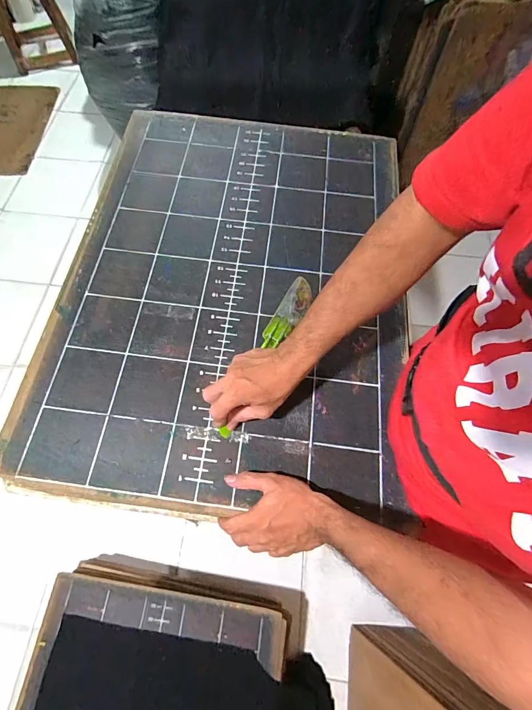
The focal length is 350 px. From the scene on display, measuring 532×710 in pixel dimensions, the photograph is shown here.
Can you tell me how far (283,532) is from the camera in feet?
1.471

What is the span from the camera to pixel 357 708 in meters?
0.975

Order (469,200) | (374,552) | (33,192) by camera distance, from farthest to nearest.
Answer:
(33,192)
(374,552)
(469,200)

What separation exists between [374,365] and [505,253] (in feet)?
0.963

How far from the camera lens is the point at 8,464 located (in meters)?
0.476

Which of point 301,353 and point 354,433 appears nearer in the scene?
point 301,353

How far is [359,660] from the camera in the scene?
39.50 inches

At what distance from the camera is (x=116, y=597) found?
0.911 metres

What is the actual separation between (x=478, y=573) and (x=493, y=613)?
4.4 cm

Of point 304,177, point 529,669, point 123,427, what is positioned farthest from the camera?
point 304,177

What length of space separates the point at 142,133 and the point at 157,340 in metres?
0.492

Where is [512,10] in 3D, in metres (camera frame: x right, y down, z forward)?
(0.768, -1.084, 1.097)

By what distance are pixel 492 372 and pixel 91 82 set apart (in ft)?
6.369

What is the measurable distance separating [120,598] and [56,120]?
95.38 inches

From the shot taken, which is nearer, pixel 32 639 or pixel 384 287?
pixel 384 287

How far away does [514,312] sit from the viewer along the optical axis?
0.298m

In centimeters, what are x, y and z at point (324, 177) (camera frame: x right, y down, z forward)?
(11.9, -37.0, 72.0)

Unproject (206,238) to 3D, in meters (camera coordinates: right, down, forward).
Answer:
(-0.115, -0.219, 0.641)

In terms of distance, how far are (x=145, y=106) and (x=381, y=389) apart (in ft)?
5.735

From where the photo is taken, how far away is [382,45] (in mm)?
1381

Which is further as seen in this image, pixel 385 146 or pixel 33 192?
pixel 33 192

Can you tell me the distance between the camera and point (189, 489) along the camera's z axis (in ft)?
1.585

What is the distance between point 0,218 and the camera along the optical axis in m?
1.652
